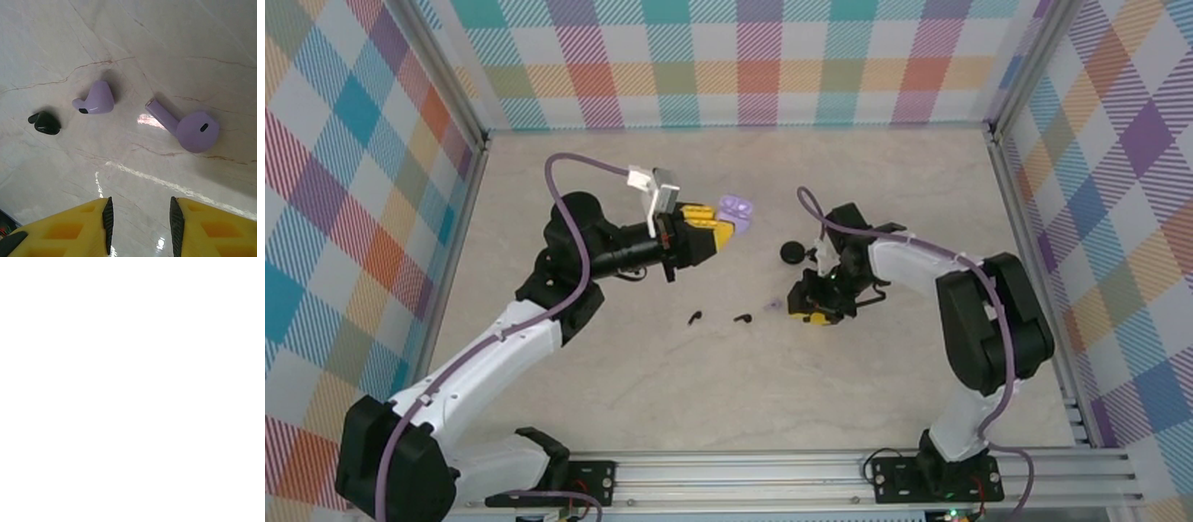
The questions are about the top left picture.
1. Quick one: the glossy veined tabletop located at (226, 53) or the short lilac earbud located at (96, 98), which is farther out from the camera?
The short lilac earbud
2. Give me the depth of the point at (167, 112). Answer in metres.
Around 0.094 metres
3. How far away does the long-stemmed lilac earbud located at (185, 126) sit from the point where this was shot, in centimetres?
Around 8.8 centimetres
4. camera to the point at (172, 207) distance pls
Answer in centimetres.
Around 8.7 centimetres
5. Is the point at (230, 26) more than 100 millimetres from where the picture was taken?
No
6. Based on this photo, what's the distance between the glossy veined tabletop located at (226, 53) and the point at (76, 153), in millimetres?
Around 119 millimetres
